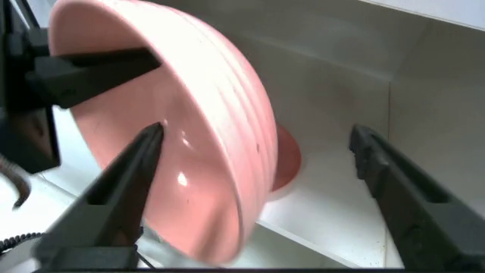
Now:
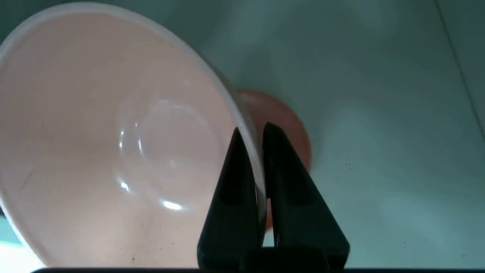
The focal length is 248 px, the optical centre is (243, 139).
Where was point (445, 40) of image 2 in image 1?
[390, 139]
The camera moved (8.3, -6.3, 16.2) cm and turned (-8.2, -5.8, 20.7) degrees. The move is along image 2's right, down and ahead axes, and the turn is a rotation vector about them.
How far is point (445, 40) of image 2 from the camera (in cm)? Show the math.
In image 1: (390, 139)
Lens distortion: small
With the camera's turn undone = (390, 139) rotated by (8.2, 5.8, -20.7) degrees = (413, 41)
Shift in x = 413 − 445 = -32 px
Pixels from centre = 413 − 243 = 170 px
Depth = (focal length × move right − pixels from centre × move ahead) / shift = (248 × 8.3 − 170 × 16.2) / (-32) = (2058.4 − 2754) / (-32) = -695.6 / (-32) = 21.7 cm
